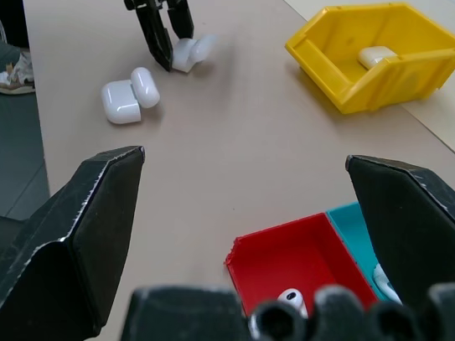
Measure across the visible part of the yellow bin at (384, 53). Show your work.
Physical span ≈ 14.9 cm
Edge pixels: (342, 6), (424, 97)
Span in the image = √((424 − 342)² + (97 − 6)²) = 122 px
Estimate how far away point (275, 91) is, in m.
0.378
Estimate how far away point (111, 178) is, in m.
0.073
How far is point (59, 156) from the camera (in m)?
0.276
